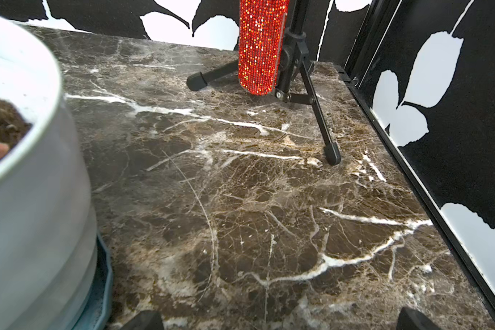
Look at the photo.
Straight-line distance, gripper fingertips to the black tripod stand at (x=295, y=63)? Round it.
23 cm.

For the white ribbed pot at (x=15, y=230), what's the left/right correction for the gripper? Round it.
Left by 7 cm.

